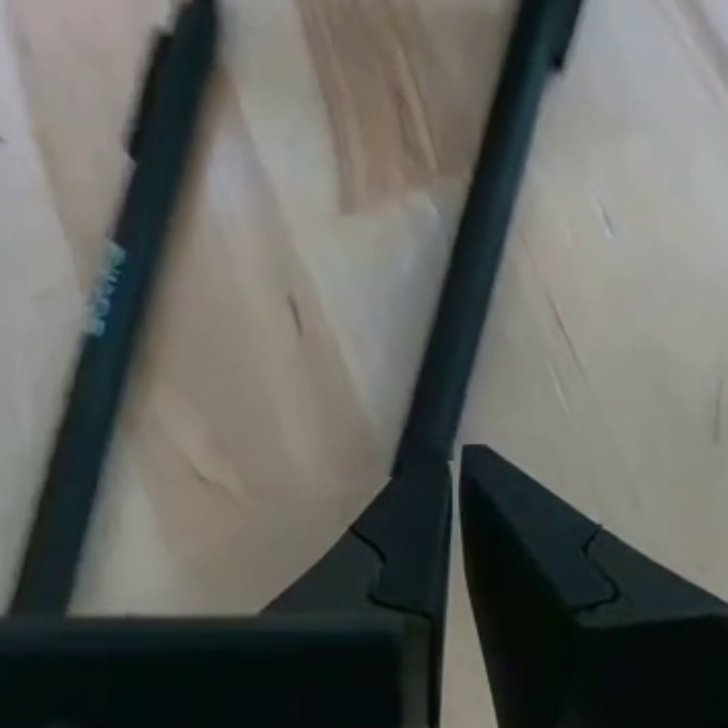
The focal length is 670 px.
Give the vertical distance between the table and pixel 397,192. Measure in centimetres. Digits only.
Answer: 0.0
